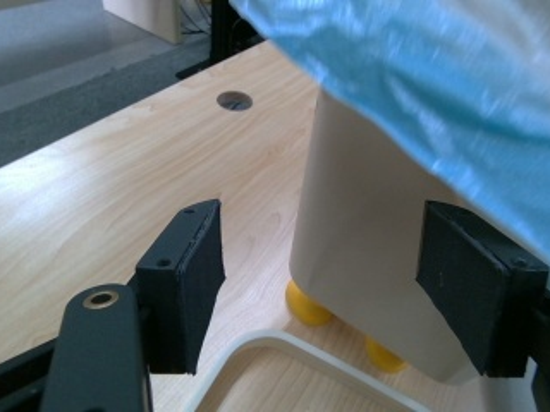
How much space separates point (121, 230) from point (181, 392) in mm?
158

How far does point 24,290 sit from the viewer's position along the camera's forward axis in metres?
0.301

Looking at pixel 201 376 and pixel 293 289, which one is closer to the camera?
pixel 201 376

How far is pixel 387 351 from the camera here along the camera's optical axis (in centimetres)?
27.7

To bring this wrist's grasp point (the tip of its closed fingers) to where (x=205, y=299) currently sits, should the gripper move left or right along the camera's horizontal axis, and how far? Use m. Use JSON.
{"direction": "left", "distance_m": 0.030}

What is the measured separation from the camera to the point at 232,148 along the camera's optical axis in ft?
1.473

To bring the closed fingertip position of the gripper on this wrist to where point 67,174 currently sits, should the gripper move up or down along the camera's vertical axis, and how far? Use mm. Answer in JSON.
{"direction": "up", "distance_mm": 40}

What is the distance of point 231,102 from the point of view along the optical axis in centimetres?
51.3

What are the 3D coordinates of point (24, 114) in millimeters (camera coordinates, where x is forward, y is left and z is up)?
(1456, 958, 352)

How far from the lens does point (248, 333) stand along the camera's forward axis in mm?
283

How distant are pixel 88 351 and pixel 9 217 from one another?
358 mm

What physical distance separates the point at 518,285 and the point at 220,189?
0.350m

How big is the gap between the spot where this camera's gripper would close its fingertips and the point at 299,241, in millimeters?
111

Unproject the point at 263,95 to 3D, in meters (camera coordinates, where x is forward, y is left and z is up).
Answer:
(0.537, 0.016, 0.159)

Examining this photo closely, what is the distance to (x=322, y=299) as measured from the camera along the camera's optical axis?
0.783 feet

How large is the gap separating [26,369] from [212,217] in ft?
0.157

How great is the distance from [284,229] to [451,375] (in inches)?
8.02

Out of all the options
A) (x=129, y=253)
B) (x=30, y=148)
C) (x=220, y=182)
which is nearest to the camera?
(x=129, y=253)

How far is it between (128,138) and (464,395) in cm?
42.1

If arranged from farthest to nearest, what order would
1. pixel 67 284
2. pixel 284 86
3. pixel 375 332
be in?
1. pixel 284 86
2. pixel 67 284
3. pixel 375 332

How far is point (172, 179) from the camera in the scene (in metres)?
0.402

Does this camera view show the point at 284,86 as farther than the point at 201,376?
Yes

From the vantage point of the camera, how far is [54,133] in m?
1.402

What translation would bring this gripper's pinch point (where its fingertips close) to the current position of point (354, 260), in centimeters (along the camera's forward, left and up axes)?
(8.2, -2.8, -2.1)

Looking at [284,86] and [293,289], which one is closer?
[293,289]

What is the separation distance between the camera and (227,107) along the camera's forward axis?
1.655 feet

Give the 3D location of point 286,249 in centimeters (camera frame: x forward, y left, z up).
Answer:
(35.8, -1.1, -4.2)
